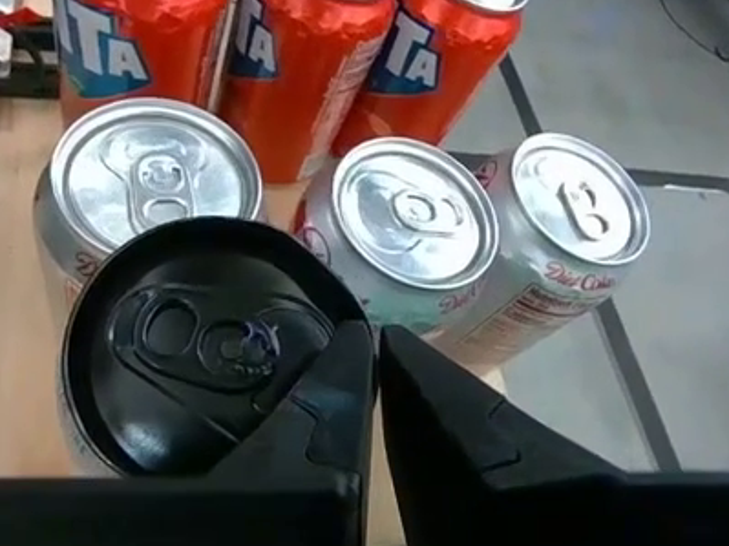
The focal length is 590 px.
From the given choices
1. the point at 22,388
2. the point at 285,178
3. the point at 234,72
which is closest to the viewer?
the point at 234,72

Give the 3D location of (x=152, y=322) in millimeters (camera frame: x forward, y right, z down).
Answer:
(102, -37, 9)

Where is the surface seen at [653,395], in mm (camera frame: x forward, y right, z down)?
(1653, 776, 329)

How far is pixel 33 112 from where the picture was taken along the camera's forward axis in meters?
0.446

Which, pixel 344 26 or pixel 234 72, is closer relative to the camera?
pixel 344 26

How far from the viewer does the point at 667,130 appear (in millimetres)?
2301

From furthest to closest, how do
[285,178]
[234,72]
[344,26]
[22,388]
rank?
[22,388] > [285,178] > [234,72] > [344,26]

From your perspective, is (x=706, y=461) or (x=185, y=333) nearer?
(x=185, y=333)

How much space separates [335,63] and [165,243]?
0.155 metres

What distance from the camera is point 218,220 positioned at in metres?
0.113

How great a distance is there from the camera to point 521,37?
227.2 cm

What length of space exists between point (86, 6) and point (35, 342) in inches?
10.01

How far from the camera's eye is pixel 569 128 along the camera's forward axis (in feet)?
6.883

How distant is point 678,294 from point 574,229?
190.3 cm

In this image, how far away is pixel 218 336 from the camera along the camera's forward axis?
4.10 inches

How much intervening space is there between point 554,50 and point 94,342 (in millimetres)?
2505

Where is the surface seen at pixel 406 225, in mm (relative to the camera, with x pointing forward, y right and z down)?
(174, 12, -14)

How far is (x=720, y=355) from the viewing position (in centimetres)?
181.2

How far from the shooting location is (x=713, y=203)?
2.168 metres

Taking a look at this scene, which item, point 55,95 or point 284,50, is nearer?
point 284,50

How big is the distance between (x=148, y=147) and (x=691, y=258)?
2146 mm

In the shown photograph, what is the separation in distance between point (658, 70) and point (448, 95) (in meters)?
2.627

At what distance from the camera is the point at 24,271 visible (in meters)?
0.389
